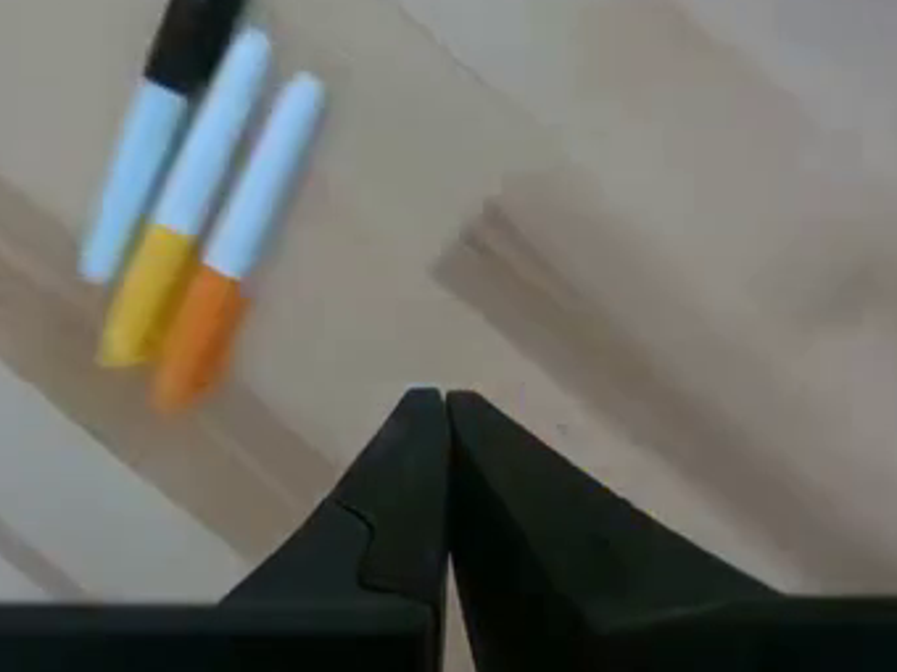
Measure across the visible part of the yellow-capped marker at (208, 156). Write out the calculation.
True size ≈ 8.8 cm
Opposite edges: (118, 365), (263, 31)
Size in the image = √((263 − 118)² + (365 − 31)²) = 364 px
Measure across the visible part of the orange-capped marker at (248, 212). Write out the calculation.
True size ≈ 8.8 cm
Opposite edges: (174, 408), (301, 76)
Size in the image = √((301 − 174)² + (408 − 76)²) = 355 px
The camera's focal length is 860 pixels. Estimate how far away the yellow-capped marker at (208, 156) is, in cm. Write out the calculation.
Depth = focal length × true size ÷ size in the image = 860 × 8.8 ÷ 364 = 20.8 cm
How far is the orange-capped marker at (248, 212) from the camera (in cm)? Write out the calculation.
Depth = focal length × true size ÷ size in the image = 860 × 8.8 ÷ 355 = 21.3 cm
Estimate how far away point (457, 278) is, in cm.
21.4
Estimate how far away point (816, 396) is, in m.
0.213
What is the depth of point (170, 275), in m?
0.206
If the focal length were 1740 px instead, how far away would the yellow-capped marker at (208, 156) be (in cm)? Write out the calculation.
Depth = focal length × true size ÷ size in the image = 1740 × 8.8 ÷ 364 = 42.1 cm
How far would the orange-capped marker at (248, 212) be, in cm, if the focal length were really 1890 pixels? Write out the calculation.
Depth = focal length × true size ÷ size in the image = 1890 × 8.8 ÷ 355 = 46.9 cm
